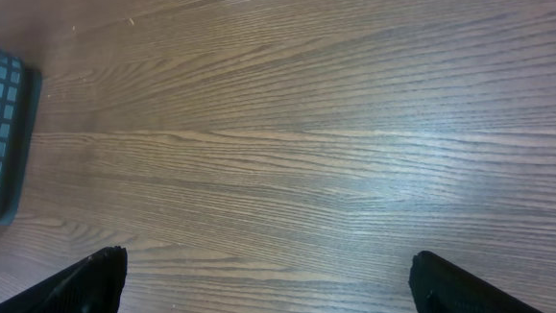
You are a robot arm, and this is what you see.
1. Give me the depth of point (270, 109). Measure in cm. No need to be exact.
I'd say 41 cm.
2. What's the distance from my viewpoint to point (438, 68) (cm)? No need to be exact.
About 33 cm from the camera.
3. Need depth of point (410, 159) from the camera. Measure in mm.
It's roughly 332 mm from the lens.
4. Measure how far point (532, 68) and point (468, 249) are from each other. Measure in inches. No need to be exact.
It comes to 7 in.
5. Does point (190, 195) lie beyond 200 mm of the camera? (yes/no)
yes
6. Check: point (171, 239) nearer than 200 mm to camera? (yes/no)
no
